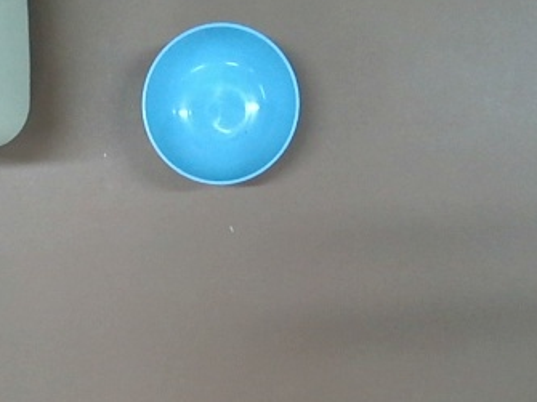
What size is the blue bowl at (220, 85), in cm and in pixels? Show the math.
Real size ~ 13.7 cm
Edge pixels: (221, 23), (221, 183)
Apparent size = 183 - 23 = 160 px
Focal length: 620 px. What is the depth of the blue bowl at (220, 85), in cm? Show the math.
Distance from the camera = focal length * real size / apparent size = 620 * 13.7 / 160 = 53.1 cm
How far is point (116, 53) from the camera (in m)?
0.58
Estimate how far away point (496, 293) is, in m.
0.61
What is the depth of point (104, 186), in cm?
60.2
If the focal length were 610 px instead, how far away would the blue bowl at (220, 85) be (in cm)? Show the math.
Distance from the camera = focal length * real size / apparent size = 610 * 13.7 / 160 = 52.2 cm
